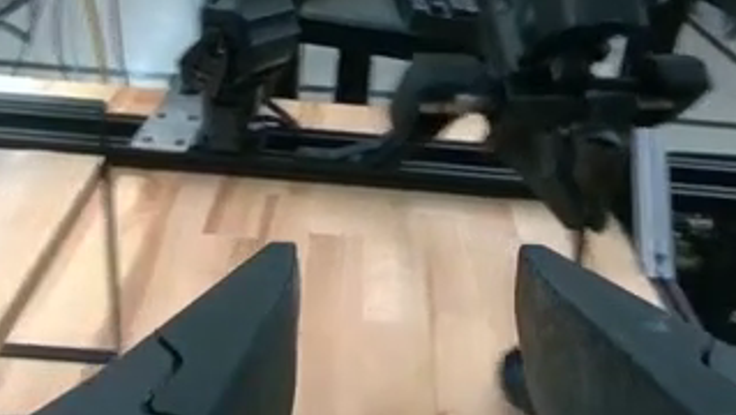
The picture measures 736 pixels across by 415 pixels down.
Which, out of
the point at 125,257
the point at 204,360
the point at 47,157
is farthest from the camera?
the point at 125,257

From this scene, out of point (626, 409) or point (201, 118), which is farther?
point (201, 118)

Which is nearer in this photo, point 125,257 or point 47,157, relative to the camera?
point 47,157

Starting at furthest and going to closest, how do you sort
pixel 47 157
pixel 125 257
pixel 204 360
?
pixel 125 257
pixel 47 157
pixel 204 360

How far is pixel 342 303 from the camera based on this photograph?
552mm

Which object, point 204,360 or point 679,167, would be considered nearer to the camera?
point 204,360

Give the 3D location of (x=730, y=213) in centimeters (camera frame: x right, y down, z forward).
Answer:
(33.2, 0.4, 69.6)

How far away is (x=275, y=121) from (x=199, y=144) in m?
0.077

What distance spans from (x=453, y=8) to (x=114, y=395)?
2.824 feet

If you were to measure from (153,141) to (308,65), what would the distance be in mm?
381

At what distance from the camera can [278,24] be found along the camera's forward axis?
622 millimetres

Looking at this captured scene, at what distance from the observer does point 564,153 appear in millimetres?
430

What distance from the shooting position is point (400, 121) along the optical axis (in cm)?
42.4

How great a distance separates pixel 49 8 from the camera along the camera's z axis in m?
3.381

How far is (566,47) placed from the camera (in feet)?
1.336

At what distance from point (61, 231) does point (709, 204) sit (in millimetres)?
571

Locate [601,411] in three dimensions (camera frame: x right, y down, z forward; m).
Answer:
(0.025, 0.021, 0.082)

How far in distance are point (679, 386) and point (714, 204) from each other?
687 mm

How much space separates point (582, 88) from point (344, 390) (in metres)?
0.237

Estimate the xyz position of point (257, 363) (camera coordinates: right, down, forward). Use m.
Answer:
(-0.011, 0.016, 0.076)

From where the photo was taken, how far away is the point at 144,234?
59.5 centimetres

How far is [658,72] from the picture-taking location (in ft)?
1.462

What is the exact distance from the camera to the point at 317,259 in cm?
59.2
